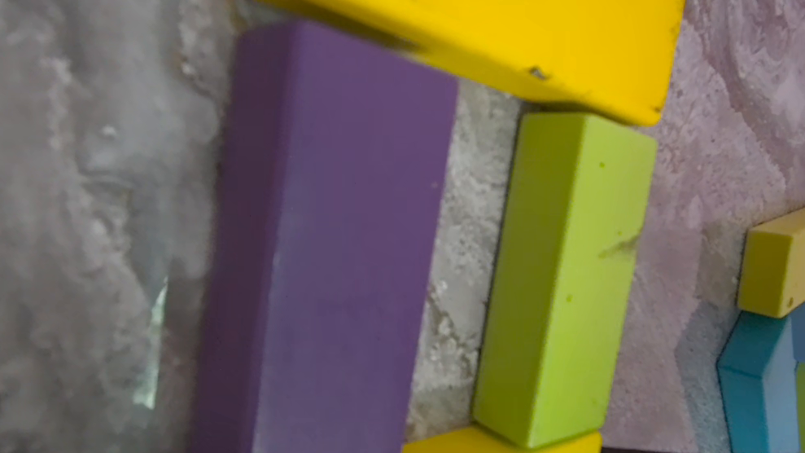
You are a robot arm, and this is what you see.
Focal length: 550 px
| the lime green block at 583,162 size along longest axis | 0.059 m |
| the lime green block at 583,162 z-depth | 0.100 m |
